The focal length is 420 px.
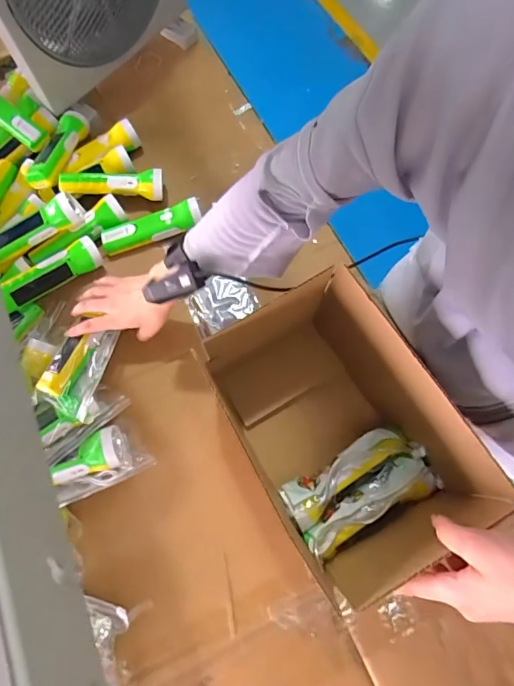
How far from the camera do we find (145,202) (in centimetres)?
67.4

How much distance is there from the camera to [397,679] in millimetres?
550

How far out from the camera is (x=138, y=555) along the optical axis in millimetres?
543

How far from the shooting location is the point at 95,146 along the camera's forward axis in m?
0.67

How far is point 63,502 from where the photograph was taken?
53.8 cm

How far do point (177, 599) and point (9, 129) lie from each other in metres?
0.76

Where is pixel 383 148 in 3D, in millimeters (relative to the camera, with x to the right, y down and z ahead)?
(84, -132, 275)

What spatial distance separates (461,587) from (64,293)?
59.4cm

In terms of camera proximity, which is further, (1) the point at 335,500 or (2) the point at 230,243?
(1) the point at 335,500

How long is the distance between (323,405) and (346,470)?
0.300 ft

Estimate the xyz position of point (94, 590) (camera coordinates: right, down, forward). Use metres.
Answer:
(-0.194, 0.284, 0.523)

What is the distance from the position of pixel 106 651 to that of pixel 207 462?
9.16 inches

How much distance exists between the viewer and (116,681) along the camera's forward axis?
0.53m

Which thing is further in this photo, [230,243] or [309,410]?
[309,410]

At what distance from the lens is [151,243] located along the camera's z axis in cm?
65.6

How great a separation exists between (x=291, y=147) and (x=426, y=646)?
0.58 metres

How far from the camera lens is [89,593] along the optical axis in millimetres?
525

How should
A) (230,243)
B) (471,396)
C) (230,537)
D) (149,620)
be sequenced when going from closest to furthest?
(230,243) → (471,396) → (149,620) → (230,537)

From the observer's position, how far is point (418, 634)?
56.6cm

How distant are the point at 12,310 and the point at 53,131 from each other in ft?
1.11

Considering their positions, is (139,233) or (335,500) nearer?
(335,500)

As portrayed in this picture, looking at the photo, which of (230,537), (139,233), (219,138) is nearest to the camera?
(230,537)

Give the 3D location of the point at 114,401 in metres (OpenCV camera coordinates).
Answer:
(-0.203, 0.078, 0.593)
